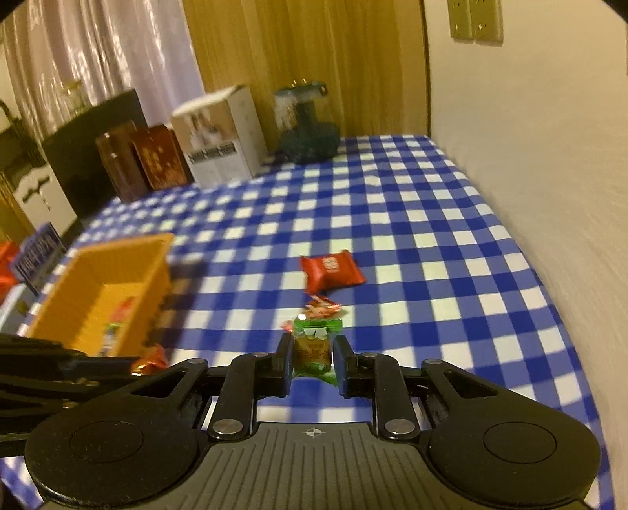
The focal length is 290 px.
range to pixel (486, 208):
14.6 inches.
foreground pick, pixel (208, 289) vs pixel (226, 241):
Pixel (208, 289).
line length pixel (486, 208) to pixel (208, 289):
15.9 inches.
